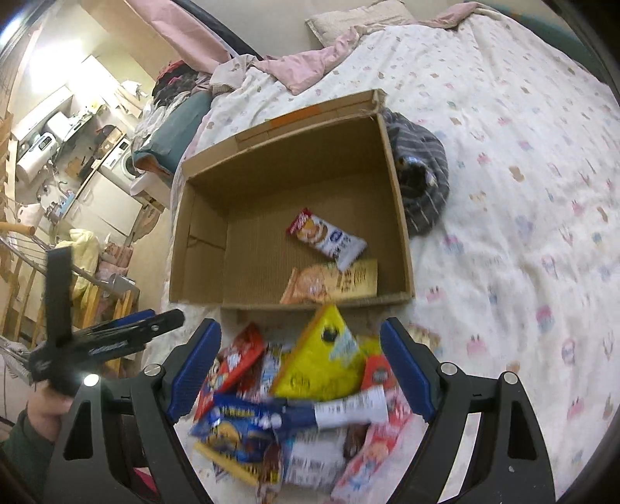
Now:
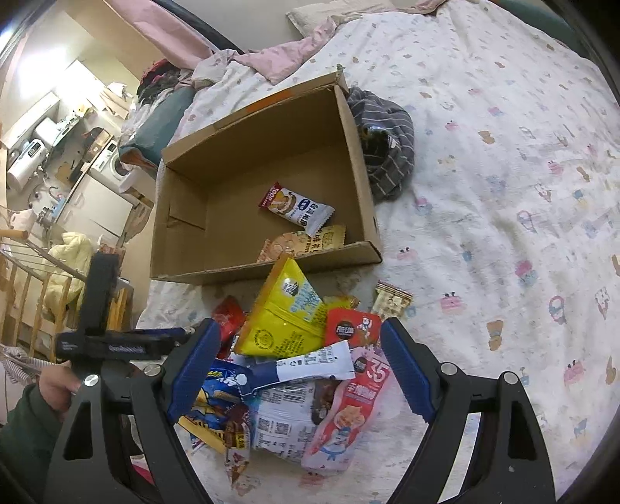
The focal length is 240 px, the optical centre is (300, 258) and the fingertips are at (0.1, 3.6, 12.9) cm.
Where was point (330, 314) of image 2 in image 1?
[368, 362]
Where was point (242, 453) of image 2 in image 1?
[274, 487]
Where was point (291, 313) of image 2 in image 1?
[329, 359]
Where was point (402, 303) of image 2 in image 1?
[430, 344]
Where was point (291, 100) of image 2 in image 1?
[329, 125]
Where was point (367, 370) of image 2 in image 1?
[396, 409]
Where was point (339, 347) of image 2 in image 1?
[375, 393]
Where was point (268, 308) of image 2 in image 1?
[306, 353]
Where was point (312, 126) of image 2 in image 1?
[347, 153]
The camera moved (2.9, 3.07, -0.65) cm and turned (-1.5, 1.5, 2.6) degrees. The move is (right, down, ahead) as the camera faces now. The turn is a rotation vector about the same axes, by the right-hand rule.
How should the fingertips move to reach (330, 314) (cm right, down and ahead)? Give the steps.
Match in image 1: (368, 362)
Lens distortion: too large to triangulate
Estimated depth: about 17.9 cm
Right of the camera = (x - centre x) * depth / focal length = (330 - 300) * 17.9 / 240 = 2.2 cm
Down from the camera = (y - centre y) * depth / focal length = (314 - 258) * 17.9 / 240 = 4.2 cm
From the fingertips = (right, down, depth) - fingertips = (2.2, 4.2, 17.9) - (0.1, 3.6, 12.9) = (2.1, 0.6, 5.0) cm
Would the fingertips close on that exact spot? no
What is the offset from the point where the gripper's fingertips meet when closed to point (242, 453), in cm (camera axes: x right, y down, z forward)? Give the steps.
Match in image 1: (274, 487)
Lens distortion: too large to triangulate
Estimated depth: about 13.2 cm
Right of the camera: about -4.4 cm
Down from the camera: about 14.8 cm
From the fingertips = (right, down, depth) - fingertips = (-4.4, 14.8, 13.2) - (0.1, 3.6, 12.9) = (-4.5, 11.2, 0.3) cm
Would the fingertips close on that exact spot? no
